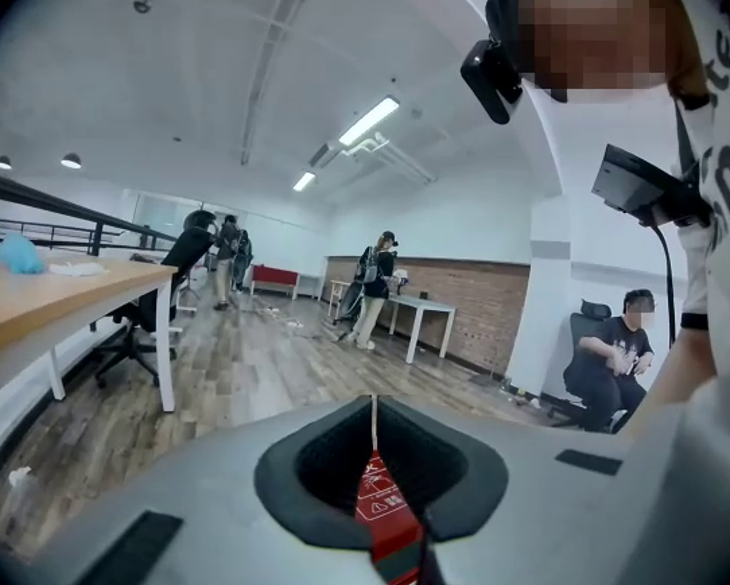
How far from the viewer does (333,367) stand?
1853mm

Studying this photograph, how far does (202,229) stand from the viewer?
0.943 metres

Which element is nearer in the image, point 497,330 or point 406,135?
point 497,330

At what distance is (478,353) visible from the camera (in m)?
2.362

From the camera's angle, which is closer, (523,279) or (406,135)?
(523,279)

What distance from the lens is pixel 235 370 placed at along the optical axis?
1.371 meters

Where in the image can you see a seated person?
(614,351)

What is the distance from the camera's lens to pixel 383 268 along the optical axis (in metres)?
2.493

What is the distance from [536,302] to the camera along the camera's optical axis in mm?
1741

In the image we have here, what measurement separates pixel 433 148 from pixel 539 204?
1959 millimetres

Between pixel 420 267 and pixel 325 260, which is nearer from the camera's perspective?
pixel 420 267

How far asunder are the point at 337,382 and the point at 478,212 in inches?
107.15

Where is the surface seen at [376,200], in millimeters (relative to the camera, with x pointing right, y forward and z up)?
(251, 4389, 2091)

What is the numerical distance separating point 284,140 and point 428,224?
3.368 metres

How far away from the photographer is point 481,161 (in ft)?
8.052

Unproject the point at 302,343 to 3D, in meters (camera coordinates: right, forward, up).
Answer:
(-0.737, 2.309, -0.593)

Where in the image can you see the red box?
(379, 500)

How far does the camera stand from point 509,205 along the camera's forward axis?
213.5 centimetres

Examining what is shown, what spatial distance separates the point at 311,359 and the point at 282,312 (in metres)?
1.992
